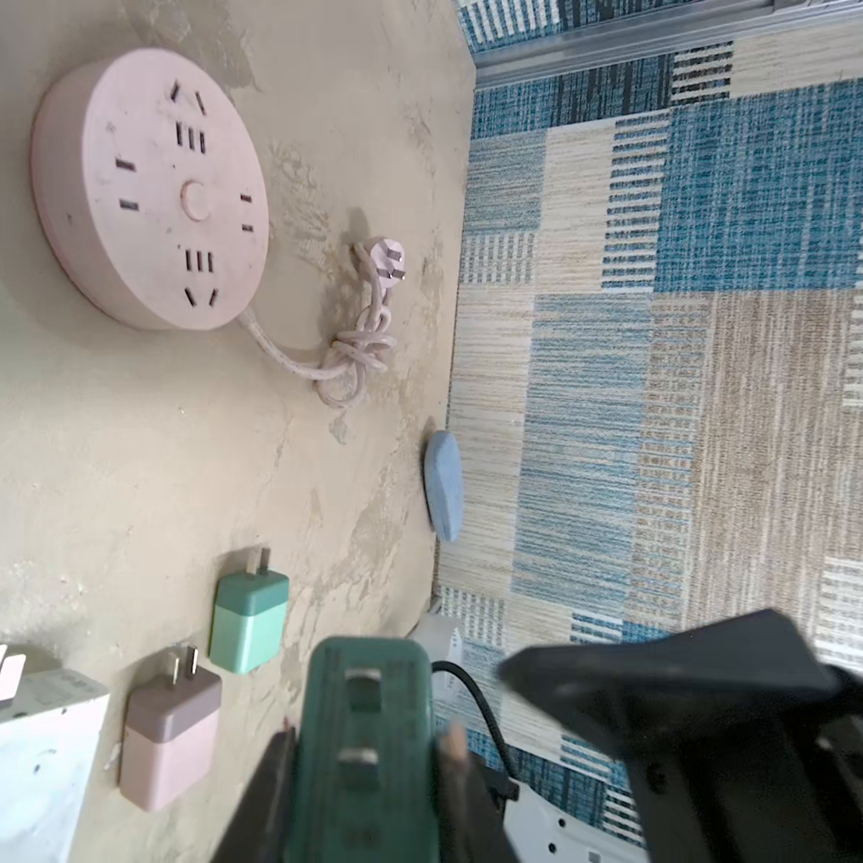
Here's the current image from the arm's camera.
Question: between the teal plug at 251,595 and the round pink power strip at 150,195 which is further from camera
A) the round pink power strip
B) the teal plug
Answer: B)

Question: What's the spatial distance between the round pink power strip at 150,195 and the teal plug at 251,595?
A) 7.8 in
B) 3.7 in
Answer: A)

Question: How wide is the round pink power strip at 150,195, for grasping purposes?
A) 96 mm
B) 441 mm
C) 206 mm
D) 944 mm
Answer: A)

